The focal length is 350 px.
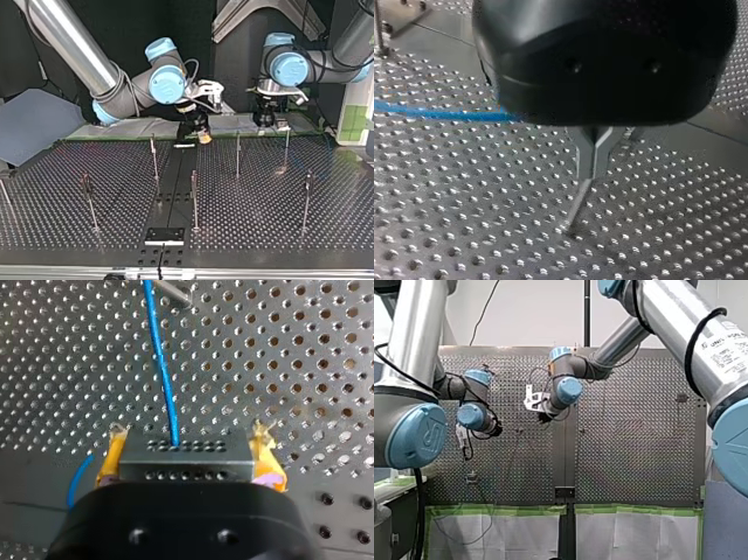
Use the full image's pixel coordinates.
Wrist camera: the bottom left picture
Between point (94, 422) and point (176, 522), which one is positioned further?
point (94, 422)

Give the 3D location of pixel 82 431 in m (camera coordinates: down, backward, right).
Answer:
(0.014, -0.409, -0.121)

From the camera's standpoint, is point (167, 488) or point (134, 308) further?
point (134, 308)

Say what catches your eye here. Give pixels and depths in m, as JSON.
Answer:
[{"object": "connector", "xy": [183, 456], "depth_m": 0.106}]

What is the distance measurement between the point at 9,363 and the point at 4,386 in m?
0.03

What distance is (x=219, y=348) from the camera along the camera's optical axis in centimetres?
34.0

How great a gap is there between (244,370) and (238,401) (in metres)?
0.03

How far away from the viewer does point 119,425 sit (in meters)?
0.39

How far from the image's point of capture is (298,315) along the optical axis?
0.32 m

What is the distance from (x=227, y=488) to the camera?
0.285ft

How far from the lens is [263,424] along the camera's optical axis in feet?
1.10

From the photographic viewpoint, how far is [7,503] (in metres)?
0.46

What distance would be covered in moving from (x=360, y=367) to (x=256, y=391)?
0.293ft

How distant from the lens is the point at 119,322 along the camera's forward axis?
378mm

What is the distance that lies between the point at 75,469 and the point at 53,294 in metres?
0.20

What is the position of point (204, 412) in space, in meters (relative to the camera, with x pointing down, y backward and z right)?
(-0.007, -0.356, 0.018)

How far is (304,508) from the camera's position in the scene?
32.9cm

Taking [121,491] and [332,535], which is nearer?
[121,491]
